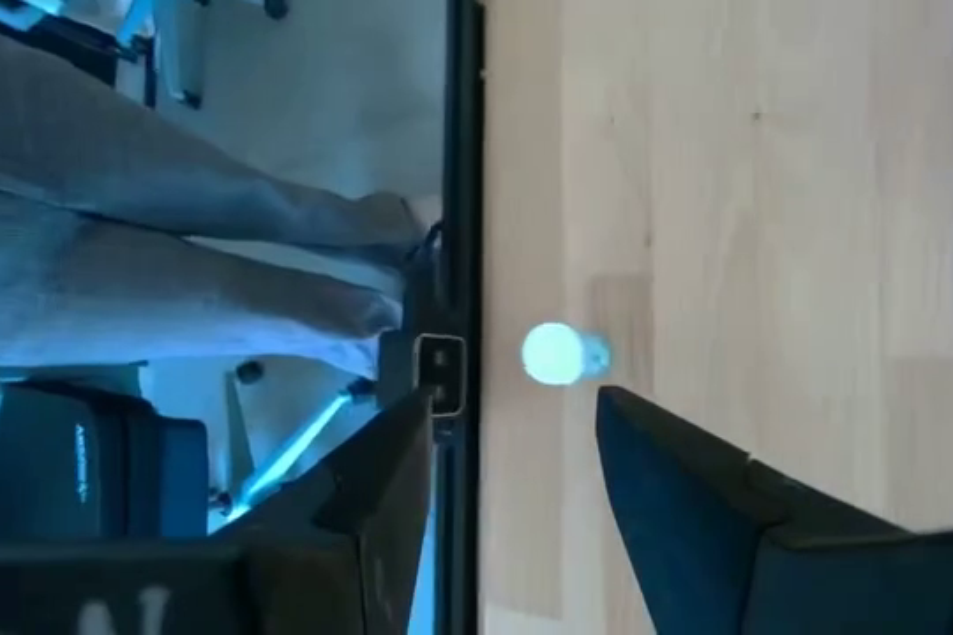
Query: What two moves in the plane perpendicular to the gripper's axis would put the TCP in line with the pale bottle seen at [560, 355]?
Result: You'd move 2.9 cm to the right and 4.6 cm down.
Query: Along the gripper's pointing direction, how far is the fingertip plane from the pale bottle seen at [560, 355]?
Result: 12.8 cm forward.
